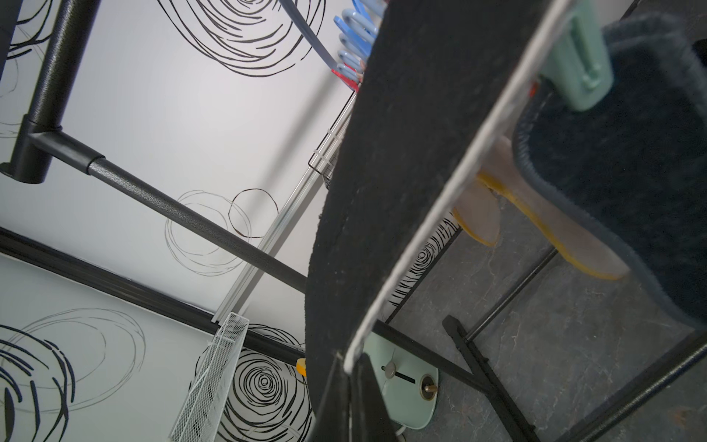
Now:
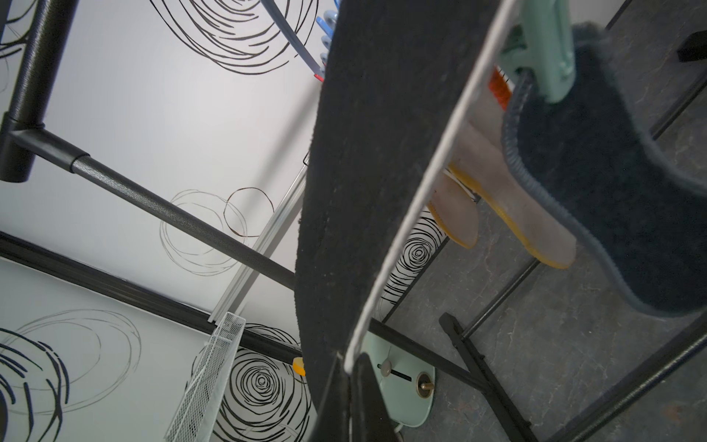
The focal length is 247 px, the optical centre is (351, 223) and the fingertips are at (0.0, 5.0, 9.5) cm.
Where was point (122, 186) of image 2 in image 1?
[136, 188]
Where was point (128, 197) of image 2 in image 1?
[142, 199]
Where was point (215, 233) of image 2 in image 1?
[226, 234]
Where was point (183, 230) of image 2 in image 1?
[194, 231]
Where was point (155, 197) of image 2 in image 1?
[168, 199]
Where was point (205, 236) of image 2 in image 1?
[215, 237]
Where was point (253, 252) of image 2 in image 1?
[260, 253]
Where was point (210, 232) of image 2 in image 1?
[220, 233]
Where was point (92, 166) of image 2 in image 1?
[108, 168]
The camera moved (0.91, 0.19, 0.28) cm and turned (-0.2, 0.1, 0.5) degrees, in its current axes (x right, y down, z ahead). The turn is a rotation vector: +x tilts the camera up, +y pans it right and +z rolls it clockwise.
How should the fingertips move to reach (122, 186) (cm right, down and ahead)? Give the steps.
Match in image 1: (136, 188)
Lens distortion: small
Without the rotation = (136, 188) rotated by (0.2, -0.1, -0.5) degrees = (135, 189)
Shift in x = 135 − 122 = 13 px
Pixels from centre = 135 − 351 = -216 px
Depth = (focal length × move right − pixels from centre × move ahead) / shift = (247 × 0.91 − (-216) × 0.28) / 13 = (224.77 − (-60.48)) / 13 = 285.25 / 13 = 21.9 cm
Right of the camera ≈ -20.3 cm
Down from the camera ≈ -3.1 cm
From the fingertips = (right, down, depth) − fingertips = (-20.3, -3.1, 21.9) − (0.0, 5.0, 9.5) = (-20.3, -8.1, 12.4) cm
Is that point where the fingertips would close? no
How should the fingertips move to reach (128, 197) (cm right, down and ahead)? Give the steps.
Match in image 1: (142, 199)
Lens distortion: small
Without the rotation = (142, 199) rotated by (0.2, -0.1, -0.5) degrees = (141, 200)
Shift in x = 141 − 128 = 13 px
Pixels from centre = 141 − 351 = -210 px
Depth = (focal length × move right − pixels from centre × move ahead) / shift = (247 × 0.91 − (-210) × 0.28) / 13 = (224.77 − (-58.8)) / 13 = 283.57 / 13 = 21.8 cm
Right of the camera = (x − centre x) × depth / focal length = (128 − 351) × 21.8 / 247 = -19.7 cm
Down from the camera = (y − centre y) × depth / focal length = (197 − 223) × 21.8 / 247 = -2.3 cm
From the fingertips = (right, down, depth) − fingertips = (-19.7, -2.3, 21.8) − (0.0, 5.0, 9.5) = (-19.7, -7.3, 12.3) cm
Is that point where the fingertips would close? no
